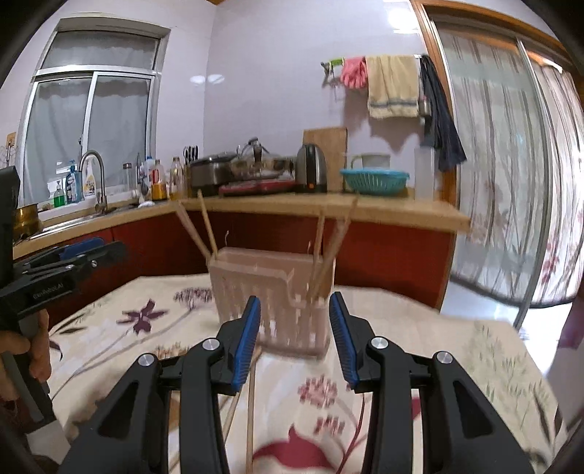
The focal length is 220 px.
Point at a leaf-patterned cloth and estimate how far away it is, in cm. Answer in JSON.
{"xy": [311, 425], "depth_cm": 19.9}
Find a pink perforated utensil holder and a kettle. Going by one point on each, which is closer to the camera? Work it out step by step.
Pink perforated utensil holder: pixel (295, 328), depth ≈ 29.7 cm
Kettle: pixel (311, 163), depth ≈ 90.7 cm
Depths: 29.7 < 90.7
Closer: pink perforated utensil holder
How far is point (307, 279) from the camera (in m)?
0.328
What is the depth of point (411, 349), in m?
0.307
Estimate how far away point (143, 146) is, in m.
1.330
